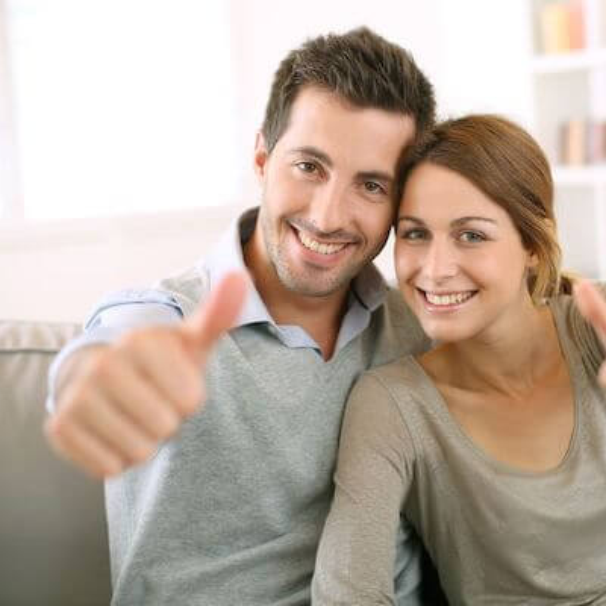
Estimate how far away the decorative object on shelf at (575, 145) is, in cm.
497.7
